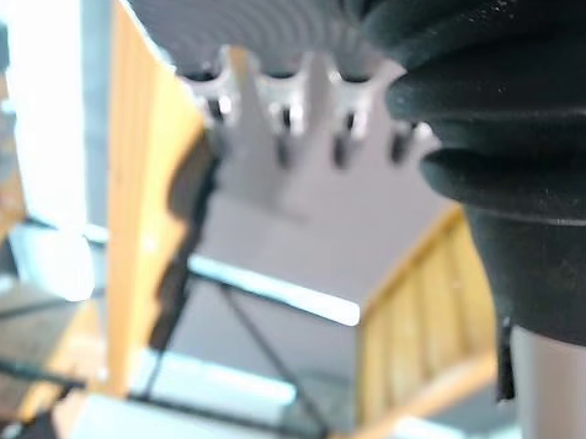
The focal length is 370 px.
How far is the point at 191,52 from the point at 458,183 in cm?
8.1

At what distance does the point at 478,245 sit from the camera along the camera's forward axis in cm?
8.8

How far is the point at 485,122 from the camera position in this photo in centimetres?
6.7

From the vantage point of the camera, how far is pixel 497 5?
0.057 m

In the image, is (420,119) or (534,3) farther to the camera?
(420,119)

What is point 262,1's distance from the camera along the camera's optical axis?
85 mm

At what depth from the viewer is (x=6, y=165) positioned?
0.940 meters

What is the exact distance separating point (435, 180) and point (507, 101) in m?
0.029

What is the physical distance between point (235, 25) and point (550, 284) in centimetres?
9.3

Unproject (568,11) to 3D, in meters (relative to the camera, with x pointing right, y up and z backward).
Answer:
(0.040, 0.030, -0.055)

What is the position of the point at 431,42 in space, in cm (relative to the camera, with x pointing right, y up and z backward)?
(2.5, 3.2, -6.8)

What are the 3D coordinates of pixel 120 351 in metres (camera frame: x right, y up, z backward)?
(-0.341, -0.262, -0.730)

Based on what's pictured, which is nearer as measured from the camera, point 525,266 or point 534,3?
point 534,3

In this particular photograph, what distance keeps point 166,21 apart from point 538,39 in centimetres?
8.3

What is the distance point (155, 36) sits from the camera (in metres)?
0.104

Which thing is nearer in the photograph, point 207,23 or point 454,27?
point 454,27

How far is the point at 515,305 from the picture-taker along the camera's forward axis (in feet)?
0.273

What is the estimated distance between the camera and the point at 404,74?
79 millimetres

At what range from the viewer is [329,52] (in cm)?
10.6
